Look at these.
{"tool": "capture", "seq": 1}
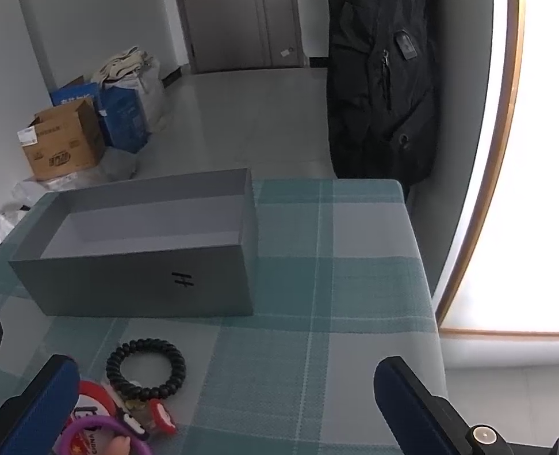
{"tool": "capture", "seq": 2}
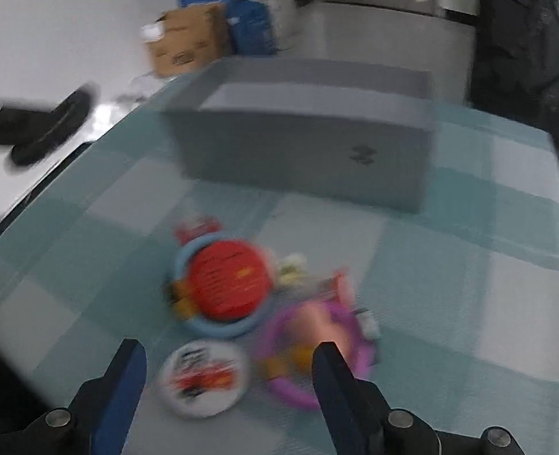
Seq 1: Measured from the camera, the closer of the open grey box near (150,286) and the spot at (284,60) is the open grey box near (150,286).
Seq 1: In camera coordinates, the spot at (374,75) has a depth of 43.4cm.
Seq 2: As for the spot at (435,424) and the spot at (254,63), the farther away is the spot at (254,63).
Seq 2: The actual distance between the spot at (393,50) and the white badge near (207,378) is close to 171.5cm.
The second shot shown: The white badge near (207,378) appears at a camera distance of 15.2cm.
